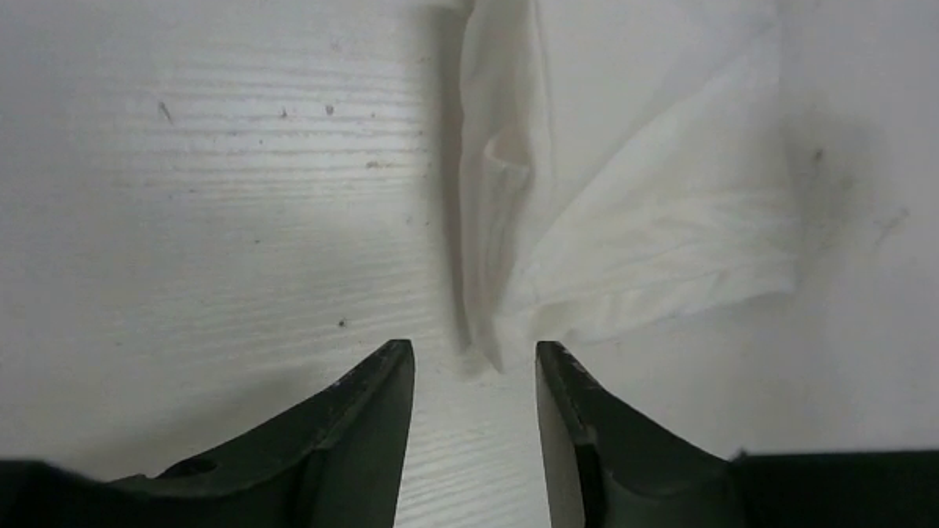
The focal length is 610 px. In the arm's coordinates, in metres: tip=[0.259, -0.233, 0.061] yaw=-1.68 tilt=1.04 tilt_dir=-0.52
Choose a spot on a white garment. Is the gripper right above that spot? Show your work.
White garment: pixel (625, 190)
Spot straight below the gripper: (389, 345)
Offset right in the picture ≈ 0.080 m
Offset up in the picture ≈ 0.052 m
Picture right, in the arm's axes = (cos(yaw), sin(yaw)) = (cos(-1.68), sin(-1.68)) = (-0.109, -0.994)
Picture up, in the arm's axes = (-sin(yaw), cos(yaw)) = (0.994, -0.109)
Move = offset right × picture right + offset up × picture up = 0.080 × (-0.109, -0.994) + 0.052 × (0.994, -0.109) = (0.043, -0.085) m
Target = tip + move = (0.259, -0.233) + (0.043, -0.085) = (0.302, -0.318) m
Length of the move = √(0.043² + (-0.085)²) = 0.095 m
Lined up (within 0.02 m)? 0.095 ≥ 0.02, so no
